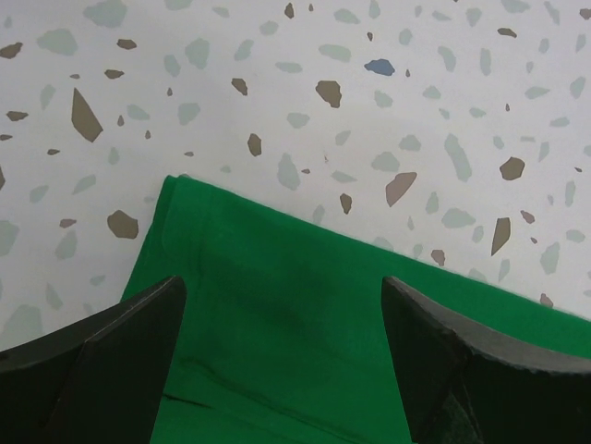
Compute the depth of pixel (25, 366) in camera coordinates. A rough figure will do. The camera is 6 cm from pixel (25, 366).
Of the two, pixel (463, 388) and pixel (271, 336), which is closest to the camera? It looks like pixel (463, 388) is nearer.
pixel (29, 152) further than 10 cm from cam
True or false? true
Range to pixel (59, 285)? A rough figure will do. Depth: 20 cm.
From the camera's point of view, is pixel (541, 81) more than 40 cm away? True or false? false
